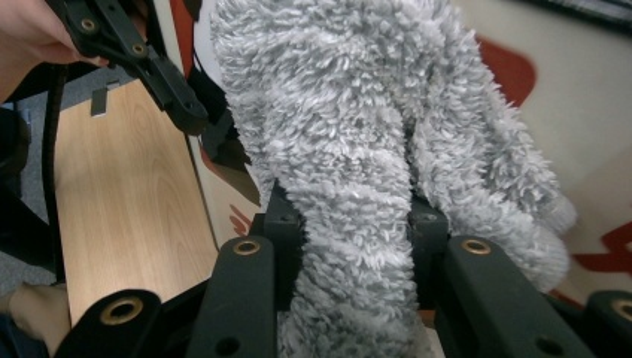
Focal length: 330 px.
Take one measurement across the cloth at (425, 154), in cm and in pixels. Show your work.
Real size ≈ 7.1 cm
Opposite edges: (261, 193), (527, 131)
Size in pixels = sqrt((527 - 261)^2 + (193 - 131)^2) = 273 px
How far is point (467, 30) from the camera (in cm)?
7.3
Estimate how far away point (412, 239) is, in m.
0.077
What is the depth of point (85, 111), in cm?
44.9
